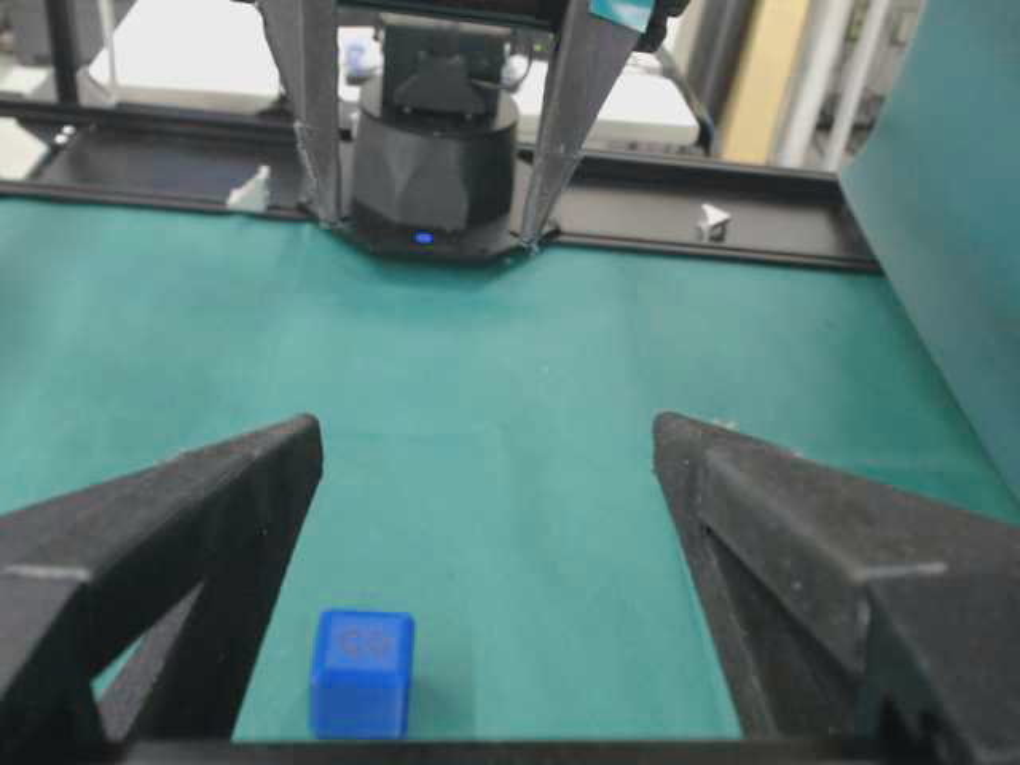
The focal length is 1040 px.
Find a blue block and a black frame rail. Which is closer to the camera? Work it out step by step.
Blue block: pixel (364, 671), depth ≈ 40.0 cm
Black frame rail: pixel (749, 223), depth ≈ 82.9 cm
Compare the depths: 40.0 < 82.9
Closer: blue block
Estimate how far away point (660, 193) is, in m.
0.85
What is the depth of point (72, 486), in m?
0.51
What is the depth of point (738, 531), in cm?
12.1
